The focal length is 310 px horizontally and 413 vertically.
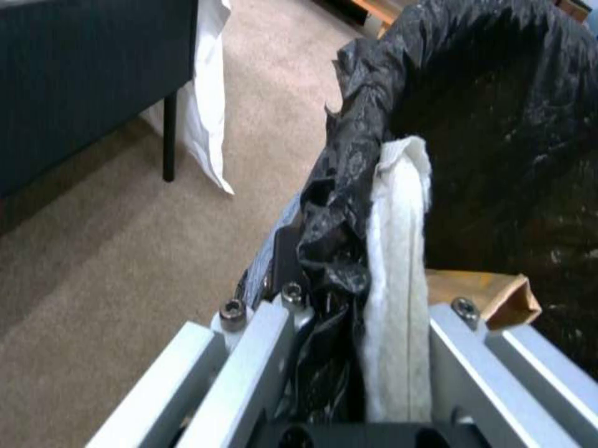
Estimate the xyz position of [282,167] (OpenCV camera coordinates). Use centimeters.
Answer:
(-4.7, -12.0, 86.6)

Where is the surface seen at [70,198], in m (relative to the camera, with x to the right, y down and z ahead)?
(-0.447, -0.037, 0.594)

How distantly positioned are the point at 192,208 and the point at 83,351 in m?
0.29

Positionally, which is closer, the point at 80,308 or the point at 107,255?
the point at 80,308

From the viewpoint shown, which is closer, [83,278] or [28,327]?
[28,327]

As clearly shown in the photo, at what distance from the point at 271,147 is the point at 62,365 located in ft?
2.03

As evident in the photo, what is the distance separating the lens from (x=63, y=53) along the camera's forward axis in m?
0.37

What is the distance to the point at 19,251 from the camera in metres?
0.51

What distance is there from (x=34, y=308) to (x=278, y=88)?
85.5 centimetres

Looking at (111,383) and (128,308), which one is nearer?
(111,383)

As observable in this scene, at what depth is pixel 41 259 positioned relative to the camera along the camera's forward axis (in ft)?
1.69

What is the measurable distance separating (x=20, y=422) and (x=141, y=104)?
1.225 ft

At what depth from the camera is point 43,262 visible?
512 mm

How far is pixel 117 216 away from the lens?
0.61m

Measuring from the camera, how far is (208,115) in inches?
25.26

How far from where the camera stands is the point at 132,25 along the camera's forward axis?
0.44 meters

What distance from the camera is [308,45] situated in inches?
56.04

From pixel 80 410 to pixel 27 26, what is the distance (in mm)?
368

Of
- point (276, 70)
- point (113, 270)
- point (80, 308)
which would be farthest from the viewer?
point (276, 70)

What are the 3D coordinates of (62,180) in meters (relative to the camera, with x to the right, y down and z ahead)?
(-0.474, -0.065, 0.608)

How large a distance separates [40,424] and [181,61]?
1.530 feet

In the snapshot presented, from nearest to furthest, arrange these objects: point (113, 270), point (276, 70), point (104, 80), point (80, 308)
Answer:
point (104, 80) → point (80, 308) → point (113, 270) → point (276, 70)

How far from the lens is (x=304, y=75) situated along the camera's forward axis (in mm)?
1236
